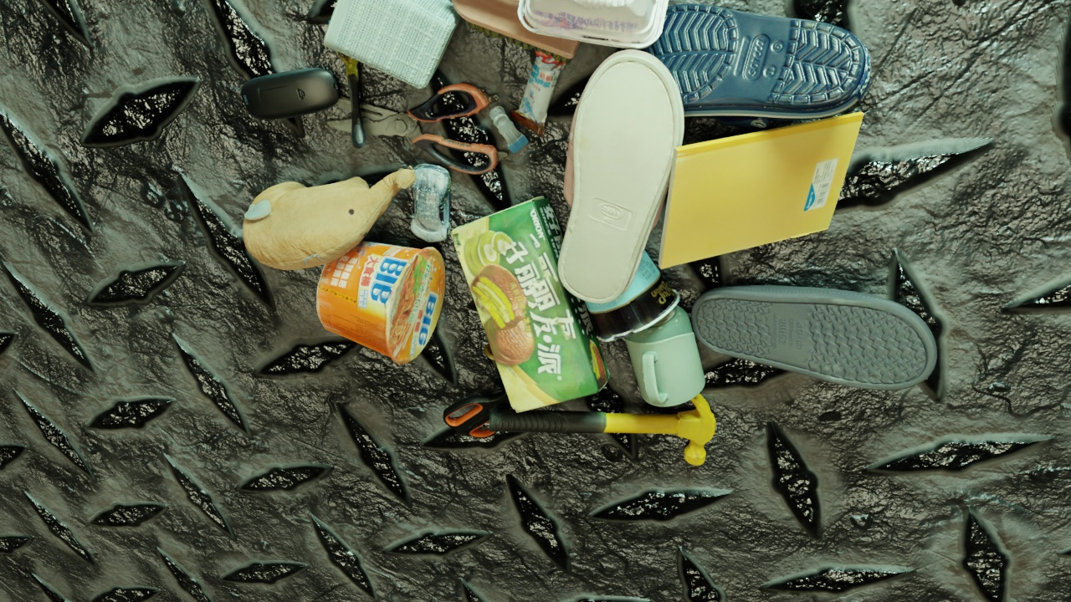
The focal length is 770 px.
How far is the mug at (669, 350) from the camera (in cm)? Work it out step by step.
Opposite edges: (656, 324), (680, 404)
Physical span parallel to the image plane ≈ 10.2 cm
Span in the image = √((680 - 656)² + (404 - 324)²) = 84 px
Distance = focal length · physical span / span in the image = 770 · 10.2 / 84 = 93.5 cm
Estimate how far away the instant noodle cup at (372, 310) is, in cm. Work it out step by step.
Opposite edges: (316, 300), (443, 300)
Physical span parallel to the image plane ≈ 16.0 cm
Span in the image = 443 - 316 = 127 px
Distance = focal length · physical span / span in the image = 770 · 16.0 / 127 = 97.0 cm
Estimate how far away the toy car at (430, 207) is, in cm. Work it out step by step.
Opposite edges: (431, 164), (429, 242)
Physical span parallel to the image plane ≈ 9.6 cm
Span in the image = √((431 - 429)² + (242 - 164)²) = 78 px
Distance = focal length · physical span / span in the image = 770 · 9.6 / 78 = 94.8 cm
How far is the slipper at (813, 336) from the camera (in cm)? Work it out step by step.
Opposite edges: (693, 306), (937, 356)
Physical span parallel to the image plane ≈ 28.9 cm
Span in the image = √((937 - 693)² + (356 - 306)²) = 249 px
Distance = focal length · physical span / span in the image = 770 · 28.9 / 249 = 89.4 cm
